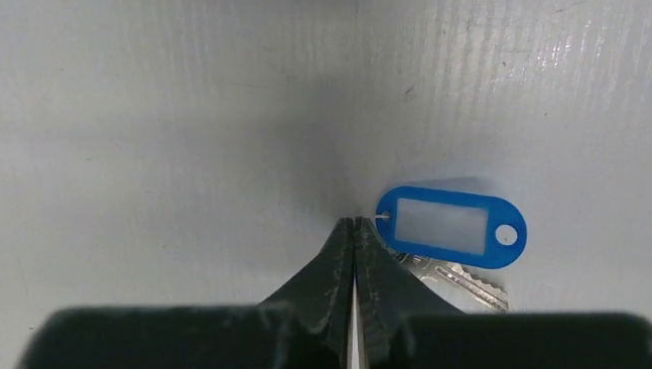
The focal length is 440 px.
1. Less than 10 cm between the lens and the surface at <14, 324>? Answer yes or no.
no
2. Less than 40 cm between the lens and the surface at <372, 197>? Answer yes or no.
yes
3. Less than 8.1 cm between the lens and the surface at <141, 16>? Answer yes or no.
no
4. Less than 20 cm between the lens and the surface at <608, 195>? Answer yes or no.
yes
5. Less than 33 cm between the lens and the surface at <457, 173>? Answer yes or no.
yes
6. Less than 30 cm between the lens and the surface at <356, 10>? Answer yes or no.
yes
